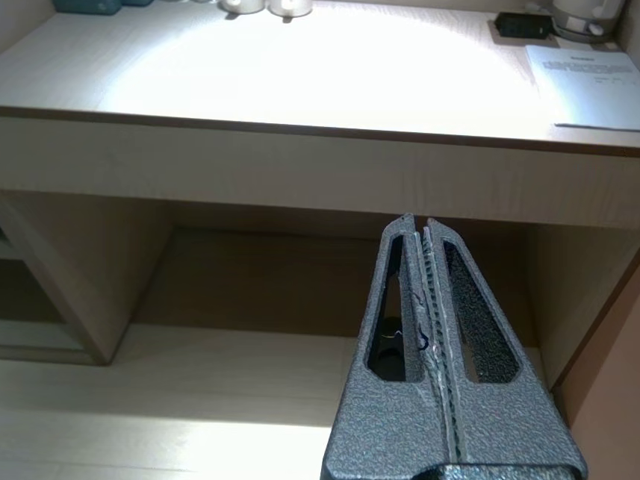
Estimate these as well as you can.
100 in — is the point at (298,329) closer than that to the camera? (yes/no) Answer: yes
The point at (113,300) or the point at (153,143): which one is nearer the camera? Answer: the point at (153,143)
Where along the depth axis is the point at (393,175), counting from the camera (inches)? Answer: 29.8 in
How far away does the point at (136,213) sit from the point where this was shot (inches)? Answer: 55.6 in
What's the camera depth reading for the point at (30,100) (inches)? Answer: 31.1 in
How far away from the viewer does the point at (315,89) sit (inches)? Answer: 31.2 in
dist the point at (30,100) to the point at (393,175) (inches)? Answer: 22.0 in
